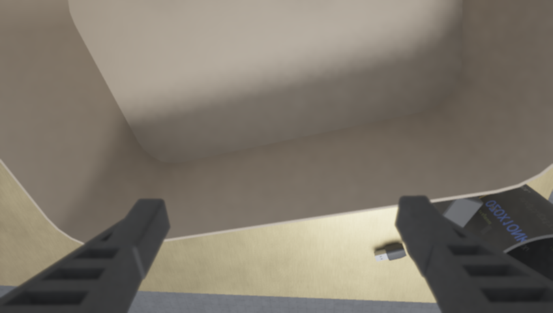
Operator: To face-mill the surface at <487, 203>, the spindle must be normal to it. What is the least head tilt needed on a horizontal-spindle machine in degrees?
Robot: About 2 degrees.
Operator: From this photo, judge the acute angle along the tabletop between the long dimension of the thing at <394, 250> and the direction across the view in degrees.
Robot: About 24 degrees.
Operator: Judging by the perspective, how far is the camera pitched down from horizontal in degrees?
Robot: About 61 degrees.
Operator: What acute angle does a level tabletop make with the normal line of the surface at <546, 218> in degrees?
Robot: About 0 degrees.
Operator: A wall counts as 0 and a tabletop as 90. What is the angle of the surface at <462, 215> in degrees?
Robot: About 90 degrees.
